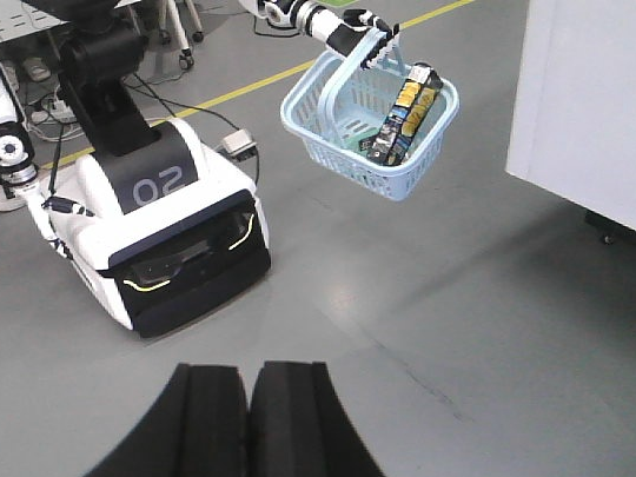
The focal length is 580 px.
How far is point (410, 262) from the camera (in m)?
1.487
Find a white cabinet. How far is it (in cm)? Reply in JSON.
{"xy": [582, 106], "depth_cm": 95.9}
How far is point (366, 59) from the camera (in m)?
1.054
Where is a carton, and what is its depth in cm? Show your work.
Location: (412, 104)
Edges: (380, 163), (432, 68)
Size in pixels = √((432 - 380)² + (163 - 68)²) = 108 px
Actual size ≈ 19.0 cm
Depth = focal length · actual size / size in pixels = 580 · 19.0 / 108 = 102.0 cm
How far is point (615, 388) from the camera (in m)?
1.123
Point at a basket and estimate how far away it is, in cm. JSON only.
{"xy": [377, 176], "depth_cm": 107.2}
